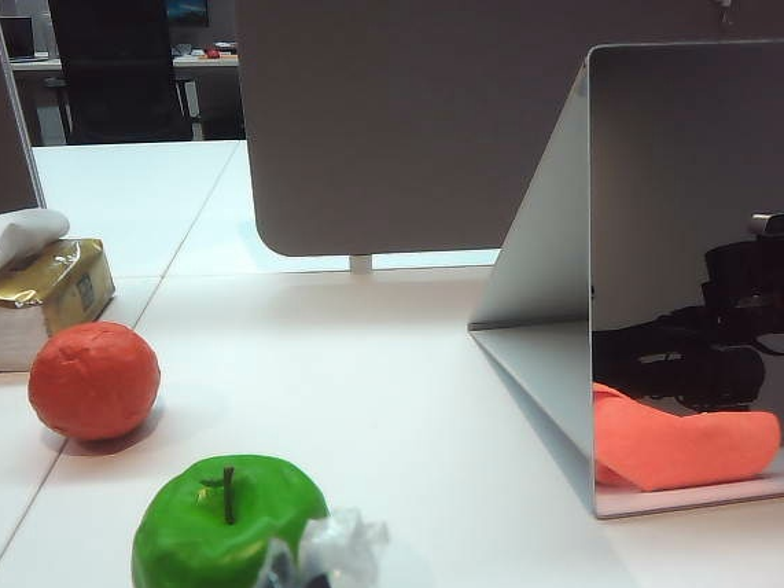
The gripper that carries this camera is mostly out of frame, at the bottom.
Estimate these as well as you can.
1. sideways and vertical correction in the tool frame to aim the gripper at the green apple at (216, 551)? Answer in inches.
left: 1.6 and down: 3.8
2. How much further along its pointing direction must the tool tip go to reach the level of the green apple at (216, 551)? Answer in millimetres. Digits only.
92
